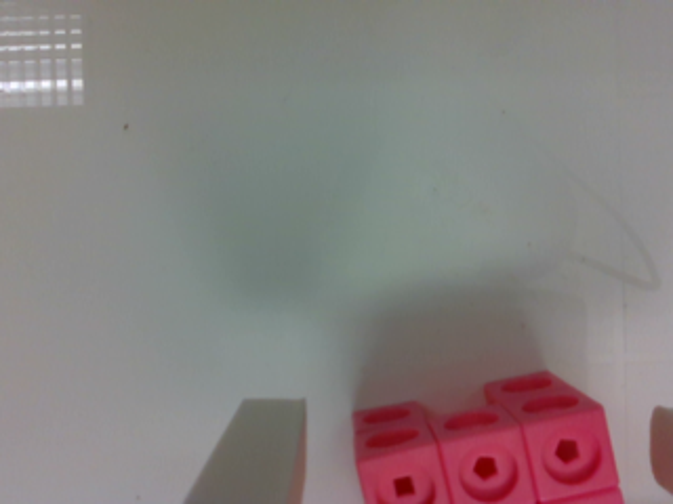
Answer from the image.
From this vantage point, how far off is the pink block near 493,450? 0.15m
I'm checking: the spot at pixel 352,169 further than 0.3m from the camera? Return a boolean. false
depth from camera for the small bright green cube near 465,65 No small bright green cube in view, so I can't say.
